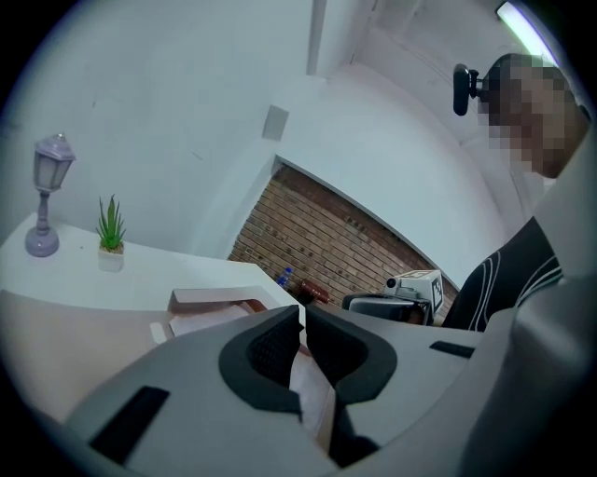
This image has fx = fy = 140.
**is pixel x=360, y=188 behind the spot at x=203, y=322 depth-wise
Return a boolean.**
True

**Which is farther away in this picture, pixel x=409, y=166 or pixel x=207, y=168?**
Pixel x=409, y=166.

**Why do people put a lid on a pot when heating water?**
It traps heat, so the water boils sooner.

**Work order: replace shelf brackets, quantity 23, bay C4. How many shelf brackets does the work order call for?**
23 brackets

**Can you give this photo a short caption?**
Gripper's view of a white table in a room with a brick wall

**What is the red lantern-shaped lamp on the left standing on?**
The lamp is pale purple, not red; it's on a white table.

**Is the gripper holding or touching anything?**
Its jaws are nearly closed, and nothing can clearly be seen held between them.

